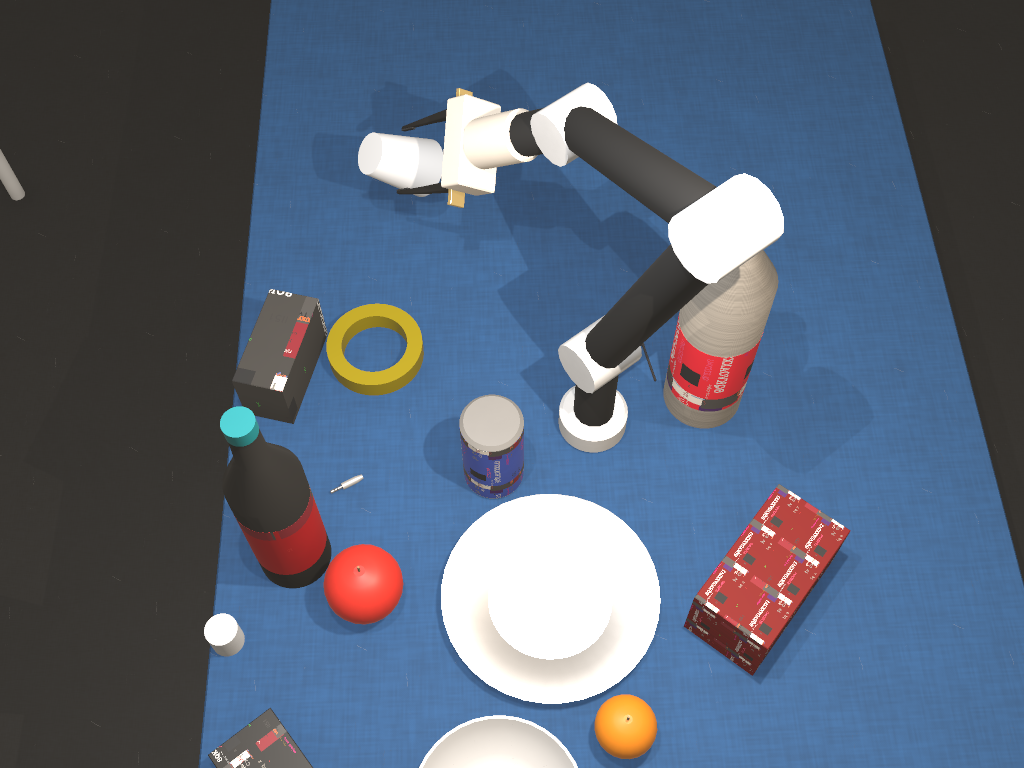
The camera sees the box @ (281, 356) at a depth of 1.30 meters.
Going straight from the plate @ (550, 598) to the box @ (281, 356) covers 0.39 meters.
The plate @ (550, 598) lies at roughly 1.24 meters from the camera.
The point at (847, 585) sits 1.25 meters from the camera.
